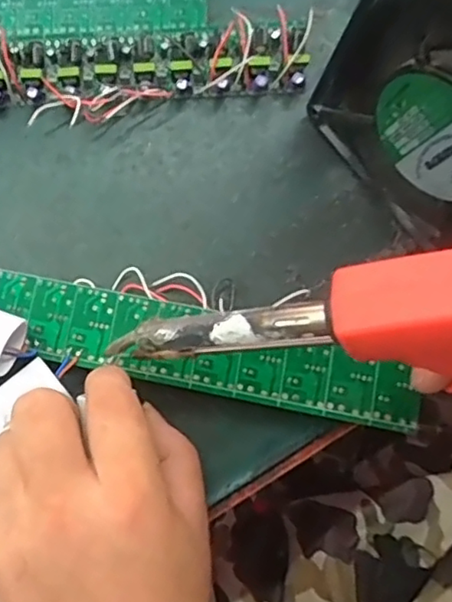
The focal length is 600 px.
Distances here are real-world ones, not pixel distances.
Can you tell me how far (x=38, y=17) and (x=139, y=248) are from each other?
5.72 inches

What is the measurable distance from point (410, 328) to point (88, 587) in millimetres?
139

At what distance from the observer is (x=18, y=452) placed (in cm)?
22.0

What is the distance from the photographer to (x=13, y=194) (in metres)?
0.31

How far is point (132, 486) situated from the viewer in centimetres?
21.5

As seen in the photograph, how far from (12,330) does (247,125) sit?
171mm

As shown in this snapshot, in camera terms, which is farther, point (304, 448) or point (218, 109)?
point (218, 109)

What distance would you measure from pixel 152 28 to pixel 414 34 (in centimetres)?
14.1

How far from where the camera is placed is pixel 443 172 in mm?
279

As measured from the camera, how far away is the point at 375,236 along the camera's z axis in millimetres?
327

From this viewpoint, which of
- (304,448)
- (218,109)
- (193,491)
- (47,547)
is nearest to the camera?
(47,547)

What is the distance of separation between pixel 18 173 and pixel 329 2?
20.7 centimetres

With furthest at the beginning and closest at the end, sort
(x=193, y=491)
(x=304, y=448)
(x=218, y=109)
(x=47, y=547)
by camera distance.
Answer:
(x=218, y=109), (x=304, y=448), (x=193, y=491), (x=47, y=547)

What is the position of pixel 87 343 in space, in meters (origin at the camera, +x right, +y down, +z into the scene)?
(-0.069, 0.020, 0.279)

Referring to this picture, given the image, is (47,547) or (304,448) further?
(304,448)

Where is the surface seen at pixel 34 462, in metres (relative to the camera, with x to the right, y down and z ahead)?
(-0.073, 0.060, 0.214)

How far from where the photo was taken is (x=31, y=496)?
0.695 ft

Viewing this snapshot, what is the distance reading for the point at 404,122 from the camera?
28.0cm

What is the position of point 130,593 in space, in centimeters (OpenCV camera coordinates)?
(-3.6, 10.2, 20.9)

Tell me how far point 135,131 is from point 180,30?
6.3 cm

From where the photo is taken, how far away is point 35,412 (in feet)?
0.72

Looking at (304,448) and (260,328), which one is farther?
(304,448)

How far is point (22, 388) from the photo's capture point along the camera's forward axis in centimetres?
25.7
